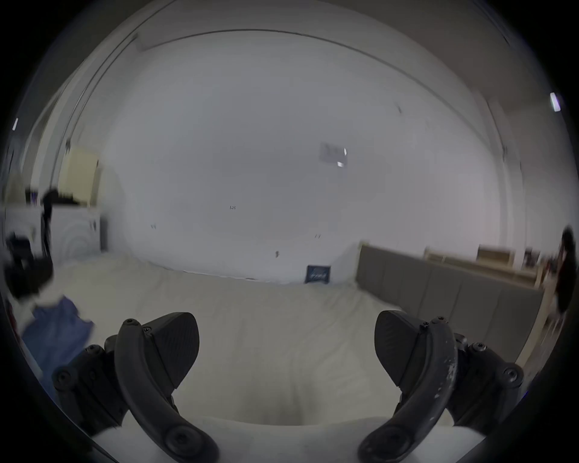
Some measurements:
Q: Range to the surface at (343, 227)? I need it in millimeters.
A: About 1224 millimeters
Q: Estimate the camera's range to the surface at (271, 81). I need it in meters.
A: About 1.080 meters
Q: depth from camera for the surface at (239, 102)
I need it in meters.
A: About 1.062 meters
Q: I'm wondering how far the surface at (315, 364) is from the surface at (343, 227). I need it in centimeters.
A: About 99.0 centimeters
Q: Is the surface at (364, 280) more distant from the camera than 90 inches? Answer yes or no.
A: No
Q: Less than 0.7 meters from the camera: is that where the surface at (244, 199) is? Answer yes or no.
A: No
